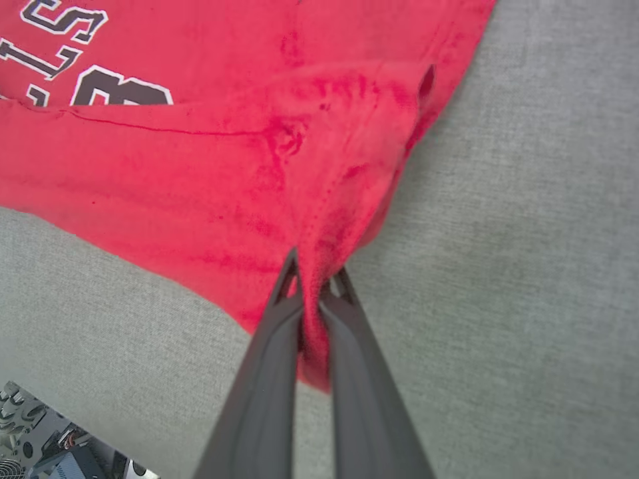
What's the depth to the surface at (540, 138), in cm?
Maybe 12.8 cm.
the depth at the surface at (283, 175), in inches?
The camera is 5.9 in from the surface at (283, 175).
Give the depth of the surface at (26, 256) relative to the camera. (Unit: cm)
20.5 cm from the camera.
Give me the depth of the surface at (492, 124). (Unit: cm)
13.3 cm from the camera.
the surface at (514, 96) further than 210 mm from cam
no
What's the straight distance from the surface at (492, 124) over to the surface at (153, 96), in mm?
172 mm or so.
